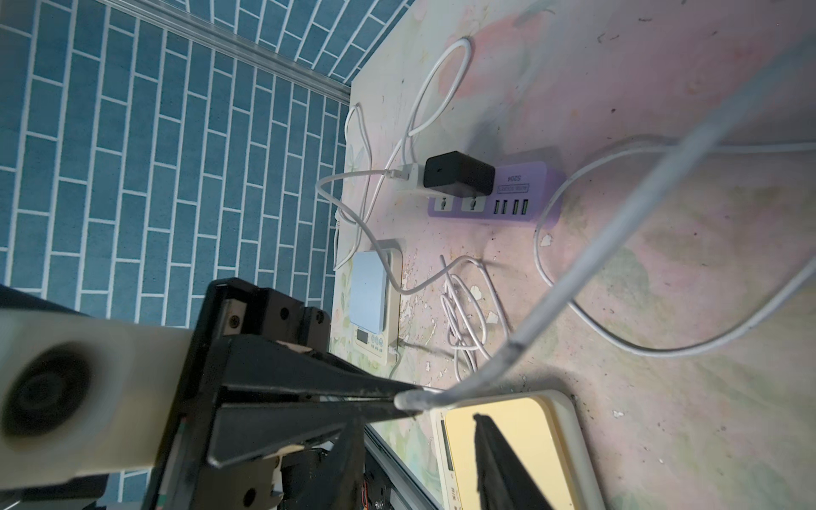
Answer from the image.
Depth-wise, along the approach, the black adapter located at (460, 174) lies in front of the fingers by 20 centimeters.
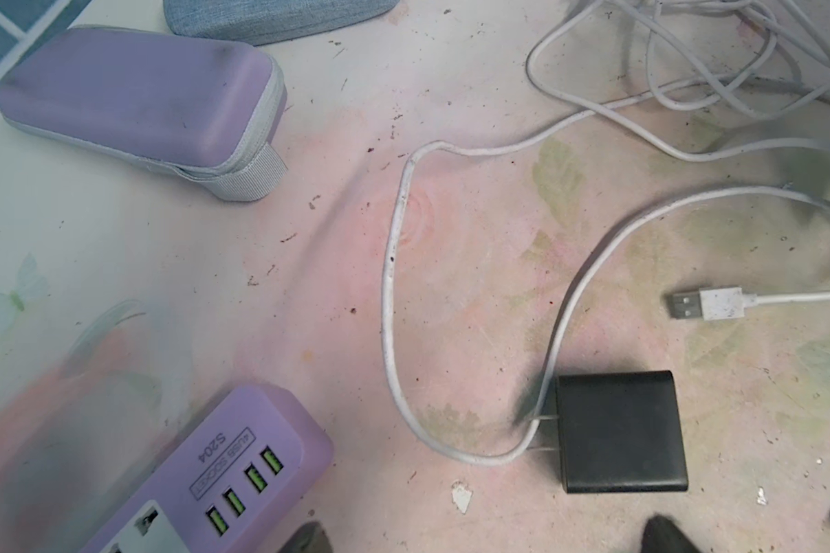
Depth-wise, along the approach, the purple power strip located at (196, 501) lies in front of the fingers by 7 centimeters.
